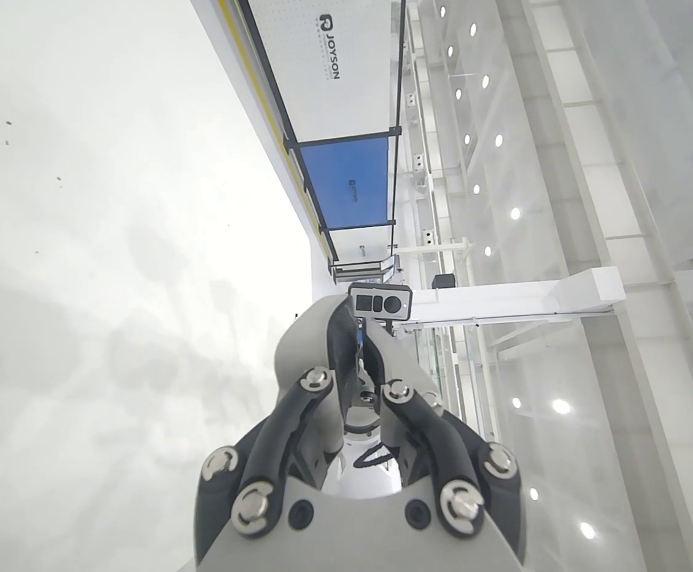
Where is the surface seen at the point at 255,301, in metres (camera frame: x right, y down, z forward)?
(-0.152, 0.027, 0.474)

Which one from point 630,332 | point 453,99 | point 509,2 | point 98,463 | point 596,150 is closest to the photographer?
point 98,463

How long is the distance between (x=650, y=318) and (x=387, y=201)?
100.77 inches

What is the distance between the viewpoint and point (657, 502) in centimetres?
183.4

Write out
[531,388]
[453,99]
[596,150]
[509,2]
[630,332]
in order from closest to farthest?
[630,332] → [596,150] → [531,388] → [509,2] → [453,99]

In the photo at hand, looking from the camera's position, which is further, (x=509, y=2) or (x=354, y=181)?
(x=509, y=2)

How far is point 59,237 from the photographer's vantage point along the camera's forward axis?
184mm

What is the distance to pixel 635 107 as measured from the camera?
2.52 metres

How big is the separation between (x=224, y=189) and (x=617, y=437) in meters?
3.58

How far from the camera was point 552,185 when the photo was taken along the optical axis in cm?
330.8

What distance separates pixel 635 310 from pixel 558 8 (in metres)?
3.77

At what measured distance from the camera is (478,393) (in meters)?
4.40

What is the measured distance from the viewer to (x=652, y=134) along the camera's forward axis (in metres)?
2.36

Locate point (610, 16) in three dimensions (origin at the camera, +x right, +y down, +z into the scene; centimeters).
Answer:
(261.2, -268.1, 276.5)

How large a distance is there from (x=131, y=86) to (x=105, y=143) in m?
0.07

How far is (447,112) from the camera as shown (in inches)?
224.37

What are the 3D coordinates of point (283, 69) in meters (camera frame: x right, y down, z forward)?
(-0.420, -1.457, 2.055)

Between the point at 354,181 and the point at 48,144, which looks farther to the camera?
the point at 354,181

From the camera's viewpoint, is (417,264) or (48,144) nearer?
(48,144)

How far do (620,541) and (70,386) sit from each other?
3907 mm

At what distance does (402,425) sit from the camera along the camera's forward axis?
81 millimetres

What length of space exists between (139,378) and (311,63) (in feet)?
7.74

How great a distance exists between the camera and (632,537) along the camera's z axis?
1.95m
